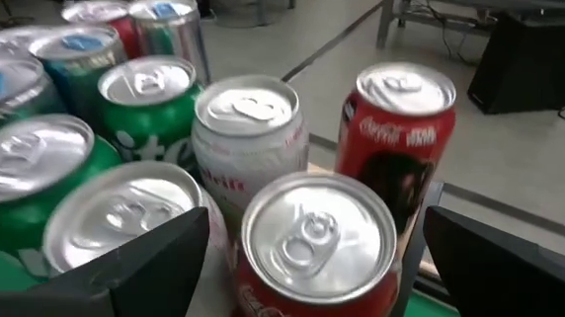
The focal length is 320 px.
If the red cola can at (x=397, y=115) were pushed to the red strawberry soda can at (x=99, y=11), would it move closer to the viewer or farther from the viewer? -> farther
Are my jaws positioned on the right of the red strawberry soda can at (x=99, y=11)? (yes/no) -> Yes.
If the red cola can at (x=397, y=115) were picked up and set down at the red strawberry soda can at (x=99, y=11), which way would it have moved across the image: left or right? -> left
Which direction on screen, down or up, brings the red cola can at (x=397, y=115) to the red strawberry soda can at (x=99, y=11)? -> up
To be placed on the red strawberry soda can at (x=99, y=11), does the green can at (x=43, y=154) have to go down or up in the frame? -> up
